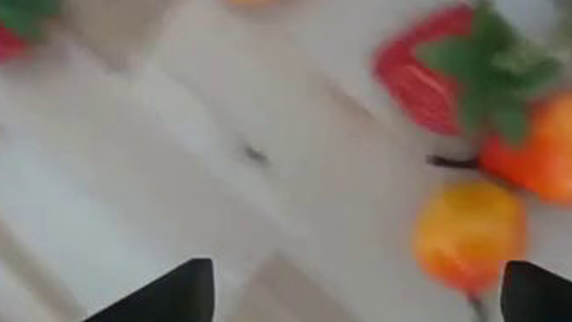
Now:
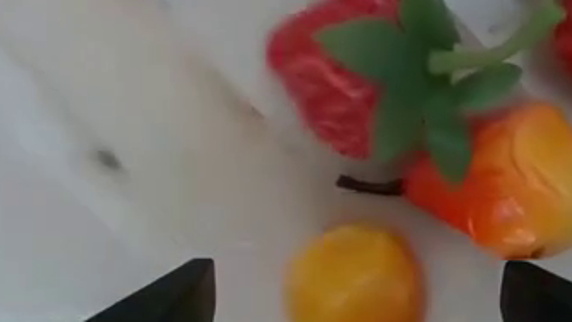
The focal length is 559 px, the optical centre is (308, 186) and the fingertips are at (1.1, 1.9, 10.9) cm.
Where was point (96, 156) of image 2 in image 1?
[248, 155]
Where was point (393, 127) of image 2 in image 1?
[470, 112]
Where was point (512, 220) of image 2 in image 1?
[564, 175]
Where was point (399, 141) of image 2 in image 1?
[476, 121]
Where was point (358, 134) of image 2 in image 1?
[447, 117]
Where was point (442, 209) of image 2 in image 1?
[511, 173]
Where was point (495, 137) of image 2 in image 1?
[546, 116]
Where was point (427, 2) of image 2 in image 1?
[489, 20]
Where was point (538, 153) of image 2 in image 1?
out of view
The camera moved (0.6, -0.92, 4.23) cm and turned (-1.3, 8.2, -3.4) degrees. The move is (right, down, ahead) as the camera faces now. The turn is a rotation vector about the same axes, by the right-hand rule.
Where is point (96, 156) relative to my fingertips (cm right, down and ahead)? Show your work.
Same point in image 1: (248, 155)
Lens distortion: small
Corrected for the turn = (248, 155) rotated by (1.3, -8.2, 3.4) degrees = (168, 135)
Parallax in x = 168 − 96 = 72 px
Pixels from centre = 168 − 308 = -140 px
Depth = (focal length × move right − pixels from centre × move ahead) / parallax = (559 × 0.6 − (-140) × 4.23) / 72 = (335.4 − (-592.2)) / 72 = 927.6 / 72 = 12.9 cm
Right of the camera = (x − centre x) × depth / focal length = (96 − 308) × 12.9 / 559 = -4.9 cm
Down from the camera = (y − centre y) × depth / focal length = (156 − 186) × 12.9 / 559 = -0.7 cm
Offset = (right, down, depth) − fingertips = (-4.9, -0.7, 12.9) − (1.1, 1.9, 10.9) = (-6.0, -2.6, 2.0) cm
Between the fingers? no
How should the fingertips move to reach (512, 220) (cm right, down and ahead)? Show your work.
Same point in image 1: (564, 175)
Lens distortion: small
Corrected for the turn = (564, 175) rotated by (1.3, -8.2, 3.4) degrees = (473, 175)
Parallax in y = 175 − 220 = -45 px
Pixels from centre = 175 − 186 = -11 px
Depth = (focal length × move down − pixels from centre × move ahead) / parallax = (559 × (-0.92) − (-11) × 4.23) / (-45) = (-514.28 − (-46.53)) / (-45) = -467.75 / (-45) = 10.4 cm
Right of the camera = (x − centre x) × depth / focal length = (512 − 308) × 10.4 / 559 = 3.8 cm
Down from the camera = (y − centre y) × depth / focal length = (220 − 186) × 10.4 / 559 = 0.6 cm
Offset = (right, down, depth) − fingertips = (3.8, 0.6, 10.4) − (1.1, 1.9, 10.9) = (2.7, -1.3, -0.5) cm
Between the fingers? maybe
